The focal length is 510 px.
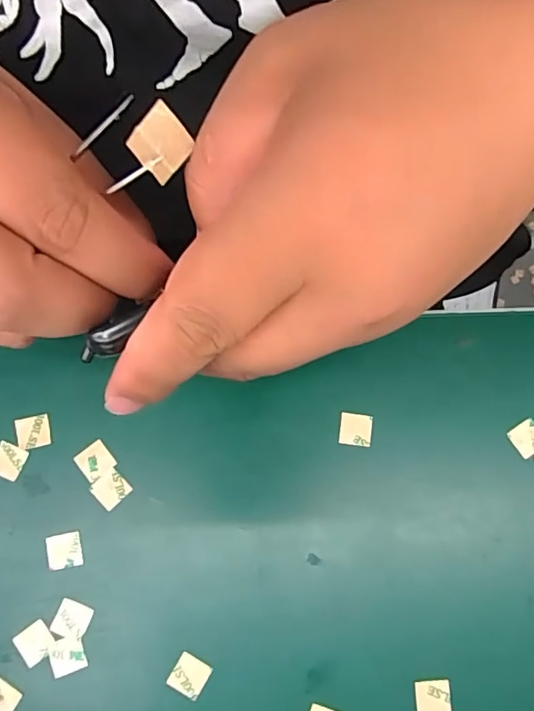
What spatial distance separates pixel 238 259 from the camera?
12.1 cm

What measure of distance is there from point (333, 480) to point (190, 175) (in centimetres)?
15.2

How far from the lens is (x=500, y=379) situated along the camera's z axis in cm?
25.4

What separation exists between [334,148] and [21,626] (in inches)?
9.36

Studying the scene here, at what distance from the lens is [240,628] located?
0.222 metres

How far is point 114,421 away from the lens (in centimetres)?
25.0

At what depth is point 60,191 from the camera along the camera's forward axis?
0.459 feet

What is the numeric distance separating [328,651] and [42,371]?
19.1 centimetres

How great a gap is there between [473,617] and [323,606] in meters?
0.070

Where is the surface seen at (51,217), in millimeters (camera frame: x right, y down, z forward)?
(-56, -35, 140)

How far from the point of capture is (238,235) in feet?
0.396

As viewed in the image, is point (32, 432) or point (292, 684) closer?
point (292, 684)

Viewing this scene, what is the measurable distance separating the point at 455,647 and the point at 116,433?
0.188m

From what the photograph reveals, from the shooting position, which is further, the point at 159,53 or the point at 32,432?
the point at 32,432

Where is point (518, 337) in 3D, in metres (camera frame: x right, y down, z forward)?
(0.132, -0.009, 0.262)

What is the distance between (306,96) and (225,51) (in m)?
0.110

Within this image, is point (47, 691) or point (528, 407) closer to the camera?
point (47, 691)

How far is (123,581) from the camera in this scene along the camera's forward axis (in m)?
0.228

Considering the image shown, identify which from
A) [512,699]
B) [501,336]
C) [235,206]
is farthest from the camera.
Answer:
[501,336]

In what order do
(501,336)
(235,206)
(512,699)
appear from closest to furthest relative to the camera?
1. (235,206)
2. (512,699)
3. (501,336)

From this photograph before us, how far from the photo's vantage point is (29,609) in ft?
0.747

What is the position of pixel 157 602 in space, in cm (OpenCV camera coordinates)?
(-5.0, 11.4, 22.6)

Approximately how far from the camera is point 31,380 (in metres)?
0.257
